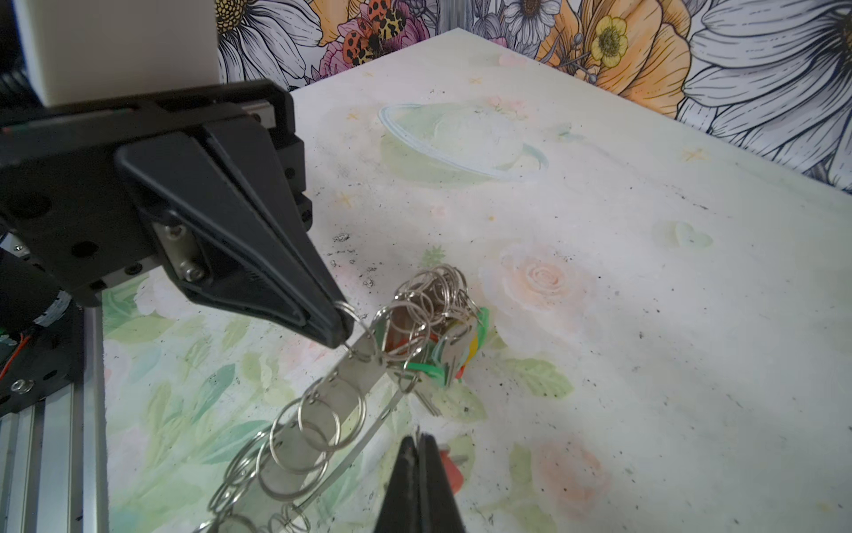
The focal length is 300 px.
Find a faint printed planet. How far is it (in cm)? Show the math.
Position in the image: (466, 136)
Endpoints: (378, 114), (545, 156)
Span in pixels = √((545 - 378)² + (156 - 114)²) = 172 px
True span ≈ 26.2 cm
Depth = focal length × true span / span in pixels = 300 × 26.2 / 172 = 45.7 cm
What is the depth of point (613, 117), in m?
0.421
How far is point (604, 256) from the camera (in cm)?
29.5
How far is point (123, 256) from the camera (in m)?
0.111
